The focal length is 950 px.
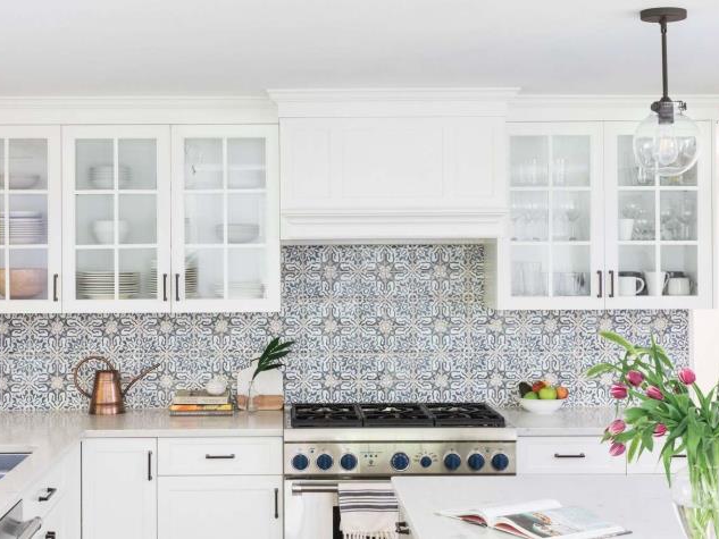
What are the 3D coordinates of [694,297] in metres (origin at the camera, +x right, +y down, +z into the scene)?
(1.53, 0.13, 4.37)

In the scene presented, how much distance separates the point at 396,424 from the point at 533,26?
5.93 ft

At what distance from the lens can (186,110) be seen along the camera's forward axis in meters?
4.32

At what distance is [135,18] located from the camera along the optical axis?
2984 mm

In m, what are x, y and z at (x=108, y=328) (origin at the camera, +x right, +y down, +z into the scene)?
(-1.23, 0.29, 4.66)

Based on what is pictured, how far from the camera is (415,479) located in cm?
315

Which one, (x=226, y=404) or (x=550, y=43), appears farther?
(x=226, y=404)

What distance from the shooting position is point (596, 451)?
163 inches

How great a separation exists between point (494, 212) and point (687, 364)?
138 cm

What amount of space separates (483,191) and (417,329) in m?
0.85

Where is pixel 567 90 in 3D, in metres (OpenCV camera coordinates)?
(0.91, -0.79, 4.19)

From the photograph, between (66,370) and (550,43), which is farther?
(66,370)

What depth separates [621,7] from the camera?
2.89m

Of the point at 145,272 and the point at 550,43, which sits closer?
the point at 550,43

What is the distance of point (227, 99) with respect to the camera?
4.28 m

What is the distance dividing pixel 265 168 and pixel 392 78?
30.6 inches

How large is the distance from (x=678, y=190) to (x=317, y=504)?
2165 mm

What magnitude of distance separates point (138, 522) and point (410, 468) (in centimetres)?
119

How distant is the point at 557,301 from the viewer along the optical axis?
14.2ft

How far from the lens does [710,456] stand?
2198mm

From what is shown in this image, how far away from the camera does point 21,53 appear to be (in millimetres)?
3446
